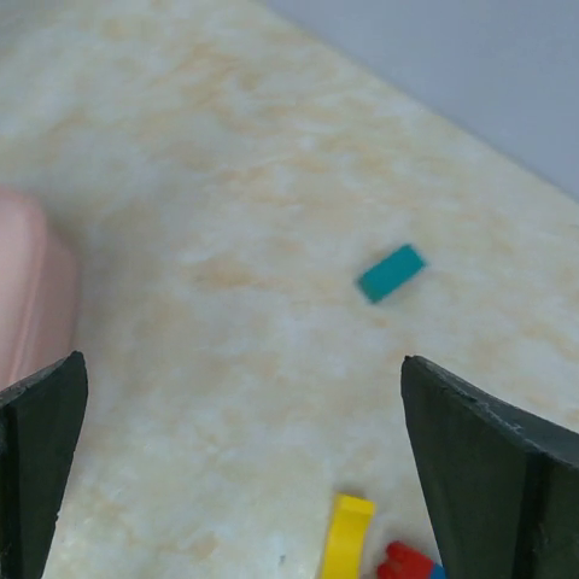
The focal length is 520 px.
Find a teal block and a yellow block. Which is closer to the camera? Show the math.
Teal block: pixel (397, 268), depth ≈ 41.8 cm
Yellow block: pixel (354, 509), depth ≈ 36.7 cm
Depths: 36.7 < 41.8
Closer to the camera: yellow block
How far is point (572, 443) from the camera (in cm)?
8.5
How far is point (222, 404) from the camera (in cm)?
40.5
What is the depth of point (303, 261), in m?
0.44
